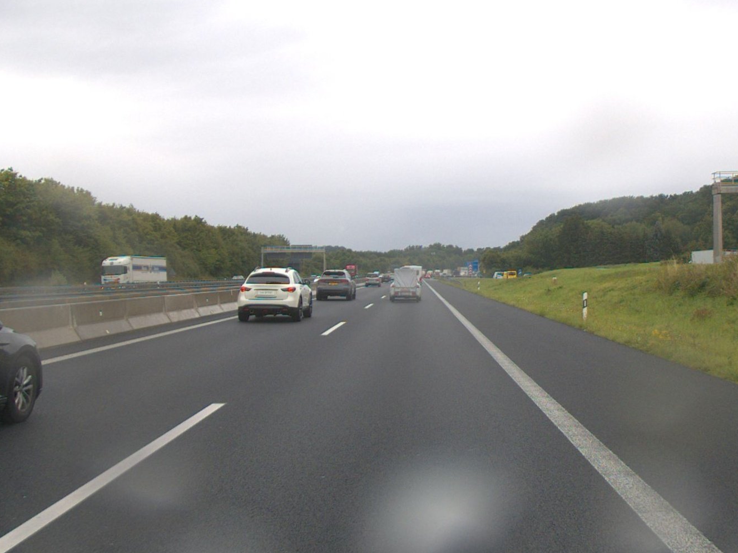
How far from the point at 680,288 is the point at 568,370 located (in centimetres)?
1981

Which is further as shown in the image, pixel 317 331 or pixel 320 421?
pixel 317 331

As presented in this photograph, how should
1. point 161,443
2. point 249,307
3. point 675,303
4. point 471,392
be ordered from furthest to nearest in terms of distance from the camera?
1. point 675,303
2. point 249,307
3. point 471,392
4. point 161,443

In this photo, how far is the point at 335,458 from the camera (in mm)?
7576

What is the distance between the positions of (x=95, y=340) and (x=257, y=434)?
492 inches

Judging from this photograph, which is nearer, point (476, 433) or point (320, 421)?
point (476, 433)

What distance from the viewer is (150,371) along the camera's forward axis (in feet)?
45.9

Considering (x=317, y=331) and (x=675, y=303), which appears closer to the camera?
(x=317, y=331)

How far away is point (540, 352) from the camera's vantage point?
1794cm

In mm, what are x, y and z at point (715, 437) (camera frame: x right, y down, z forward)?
(3344, 1481, 8469)

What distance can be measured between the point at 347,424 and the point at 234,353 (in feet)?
27.4

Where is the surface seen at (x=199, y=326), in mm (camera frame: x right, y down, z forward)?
(-4740, 1345, 25723)

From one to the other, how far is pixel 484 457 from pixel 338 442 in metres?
1.46

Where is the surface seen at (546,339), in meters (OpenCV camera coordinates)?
(4.22, 1.43, 21.16)

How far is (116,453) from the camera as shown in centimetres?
770

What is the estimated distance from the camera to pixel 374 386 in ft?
40.3

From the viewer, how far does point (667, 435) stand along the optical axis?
339 inches

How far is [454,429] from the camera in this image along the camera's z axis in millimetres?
8949

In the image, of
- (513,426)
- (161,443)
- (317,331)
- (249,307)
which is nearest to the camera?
(161,443)

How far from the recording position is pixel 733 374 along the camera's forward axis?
46.3ft

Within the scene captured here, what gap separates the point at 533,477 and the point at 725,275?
23.8 meters

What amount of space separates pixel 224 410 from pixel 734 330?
15792 mm

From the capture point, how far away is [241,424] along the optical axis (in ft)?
30.7
